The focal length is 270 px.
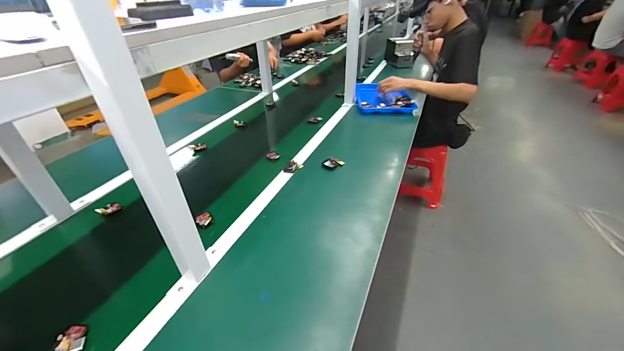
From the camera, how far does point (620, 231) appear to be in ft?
4.123

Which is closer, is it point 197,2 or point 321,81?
point 197,2

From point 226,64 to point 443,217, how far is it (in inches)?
61.38

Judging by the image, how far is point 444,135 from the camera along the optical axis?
1402 mm

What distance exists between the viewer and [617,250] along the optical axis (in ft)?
3.882

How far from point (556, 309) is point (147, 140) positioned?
1606 mm

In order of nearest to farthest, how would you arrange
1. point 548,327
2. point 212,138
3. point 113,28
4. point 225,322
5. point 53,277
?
point 113,28, point 225,322, point 53,277, point 212,138, point 548,327

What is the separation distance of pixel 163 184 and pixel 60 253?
53.2 centimetres

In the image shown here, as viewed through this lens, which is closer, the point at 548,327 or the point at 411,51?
the point at 548,327

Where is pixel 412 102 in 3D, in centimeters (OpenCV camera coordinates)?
(40.8, -30.0, 111.7)

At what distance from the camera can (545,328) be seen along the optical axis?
1179mm

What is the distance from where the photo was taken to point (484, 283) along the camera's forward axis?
1.353 m

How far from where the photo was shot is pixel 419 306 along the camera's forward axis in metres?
1.551

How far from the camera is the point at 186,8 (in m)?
0.515

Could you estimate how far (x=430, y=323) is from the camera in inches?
59.73

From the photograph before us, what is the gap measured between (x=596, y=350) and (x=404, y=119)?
3.786ft

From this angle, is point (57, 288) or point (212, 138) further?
point (212, 138)

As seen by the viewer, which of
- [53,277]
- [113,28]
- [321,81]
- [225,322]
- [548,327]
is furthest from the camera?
[321,81]

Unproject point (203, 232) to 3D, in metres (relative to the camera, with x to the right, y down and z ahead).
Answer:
(-0.249, 0.131, 0.631)

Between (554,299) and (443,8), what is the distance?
132.4 cm

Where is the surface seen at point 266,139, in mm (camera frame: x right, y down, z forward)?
(-247, -195, 1469)

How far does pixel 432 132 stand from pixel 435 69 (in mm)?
318

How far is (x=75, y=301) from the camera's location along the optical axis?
736mm
